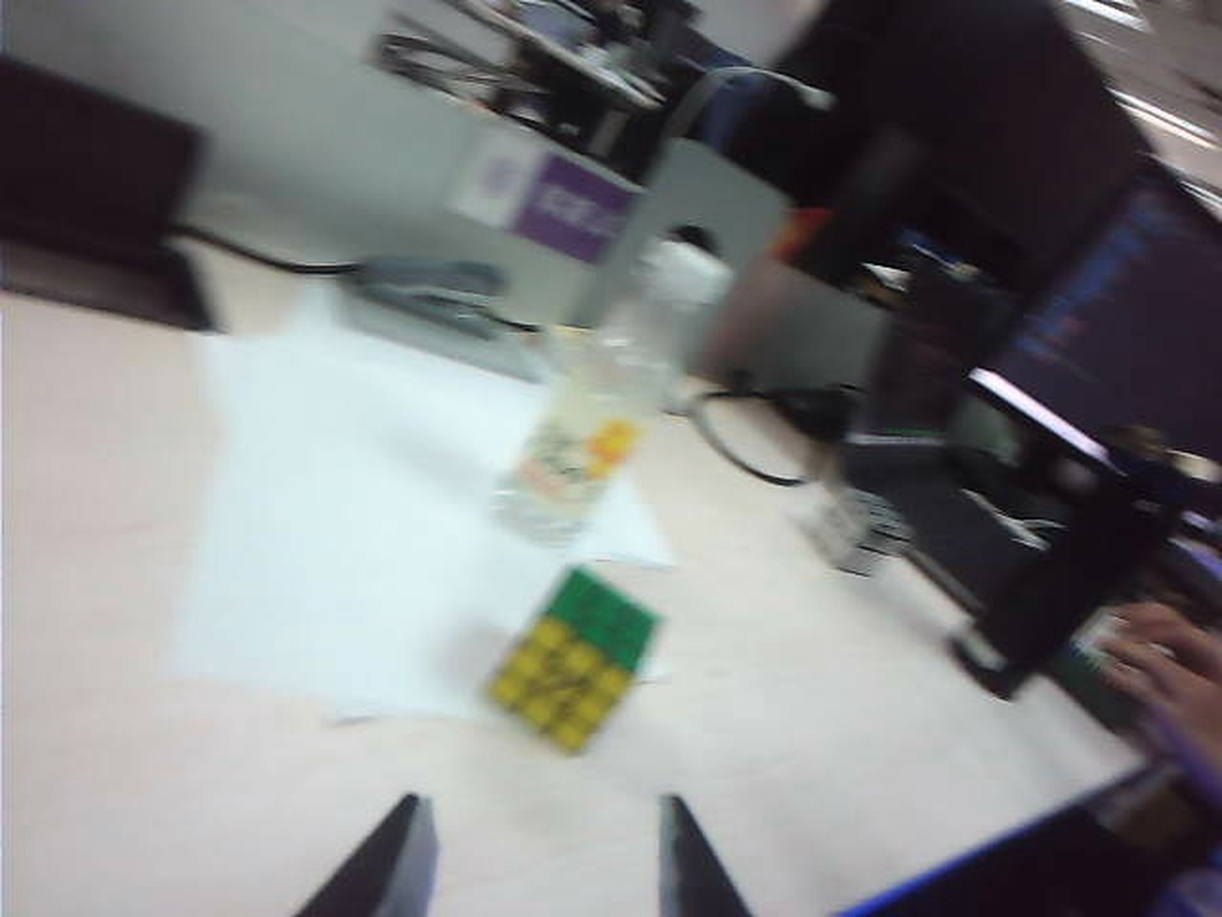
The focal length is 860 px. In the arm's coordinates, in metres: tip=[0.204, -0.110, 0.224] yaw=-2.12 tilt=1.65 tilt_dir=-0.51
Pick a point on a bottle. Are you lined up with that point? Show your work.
Bottle: at (617, 383)
Going straight down, the gripper lands: below the picture
Gap right in the picture ≈ 0.043 m
Gap up in the picture ≈ 0.416 m
Picture right, in the arm's axes = (cos(yaw), sin(yaw)) = (cos(-2.12), sin(-2.12)) = (-0.522, -0.853)
Picture up, in the arm's axes = (-sin(yaw), cos(yaw)) = (0.853, -0.522)
Move = gap right × picture right + gap up × picture up = 0.043 × (-0.522, -0.853) + 0.416 × (0.853, -0.522) = (0.332, -0.254) m
Goal = tip + move = (0.204, -0.110) + (0.332, -0.254) = (0.536, -0.364) m
Distance to move = √(0.332² + (-0.254)²) = 0.418 m
Lined up (within 0.02 m)? 0.418 ≥ 0.02, so no
